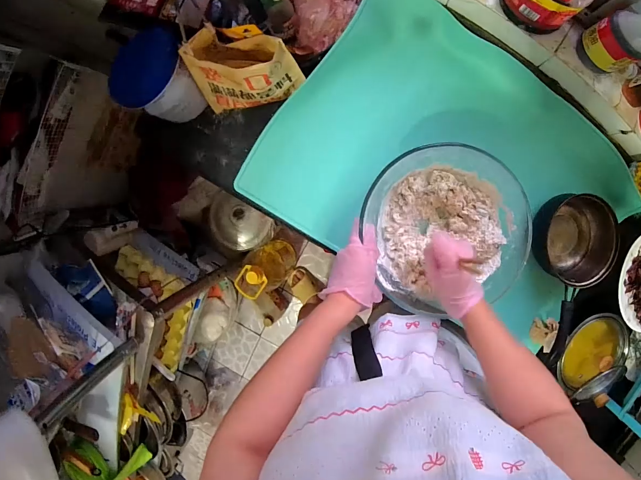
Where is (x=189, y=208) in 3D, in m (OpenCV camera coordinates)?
(-0.458, -0.114, 1.095)

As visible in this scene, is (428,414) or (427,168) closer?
(428,414)

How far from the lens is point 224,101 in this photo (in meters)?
0.567

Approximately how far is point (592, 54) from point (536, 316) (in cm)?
52.3

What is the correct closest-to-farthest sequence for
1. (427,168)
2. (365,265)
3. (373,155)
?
(365,265), (427,168), (373,155)

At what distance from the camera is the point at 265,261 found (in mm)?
1382

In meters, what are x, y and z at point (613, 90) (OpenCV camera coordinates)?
(0.483, -0.294, 0.379)

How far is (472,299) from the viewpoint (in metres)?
0.408

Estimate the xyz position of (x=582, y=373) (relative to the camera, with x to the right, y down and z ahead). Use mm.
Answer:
(562, 290, 525)

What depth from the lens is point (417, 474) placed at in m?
0.195

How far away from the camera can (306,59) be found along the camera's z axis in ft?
1.840

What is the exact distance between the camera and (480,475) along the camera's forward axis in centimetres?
18.3

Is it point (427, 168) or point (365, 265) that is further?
point (427, 168)

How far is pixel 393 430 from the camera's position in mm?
236

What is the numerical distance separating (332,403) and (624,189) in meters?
0.646

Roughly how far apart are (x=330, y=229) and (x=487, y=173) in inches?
11.63

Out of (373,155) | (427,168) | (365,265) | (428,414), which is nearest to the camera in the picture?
(428,414)

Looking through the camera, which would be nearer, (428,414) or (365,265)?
(428,414)

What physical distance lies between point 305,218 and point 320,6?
0.377m

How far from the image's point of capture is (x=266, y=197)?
2.002 ft

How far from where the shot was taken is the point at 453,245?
399 millimetres

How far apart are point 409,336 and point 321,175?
0.319 meters

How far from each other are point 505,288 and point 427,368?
0.665 ft
